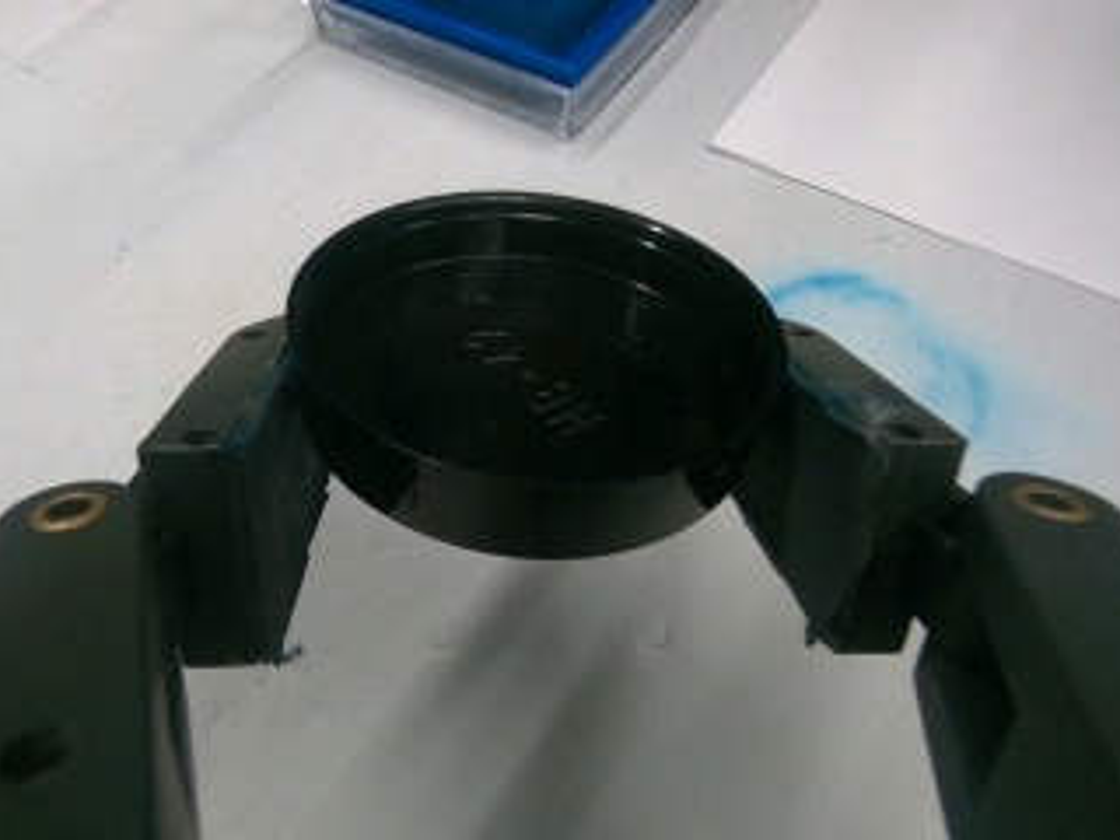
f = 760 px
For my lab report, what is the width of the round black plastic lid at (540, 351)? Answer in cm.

4.8 cm

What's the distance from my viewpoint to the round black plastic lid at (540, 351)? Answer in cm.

9.0 cm

